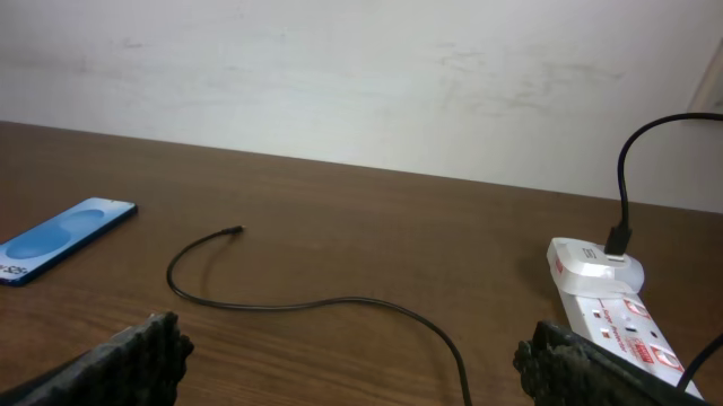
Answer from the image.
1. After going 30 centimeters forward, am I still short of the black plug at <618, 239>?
No.
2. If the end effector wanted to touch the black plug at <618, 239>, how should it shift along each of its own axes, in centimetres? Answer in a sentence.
The gripper should go 23.5 centimeters to the right, 9.7 centimeters down and 21.6 centimeters forward.
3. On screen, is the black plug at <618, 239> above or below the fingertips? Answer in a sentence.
The black plug at <618, 239> appears above the fingertips in the picture.
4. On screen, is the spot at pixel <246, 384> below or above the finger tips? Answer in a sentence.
The spot at pixel <246, 384> appears below the finger tips in the photo.
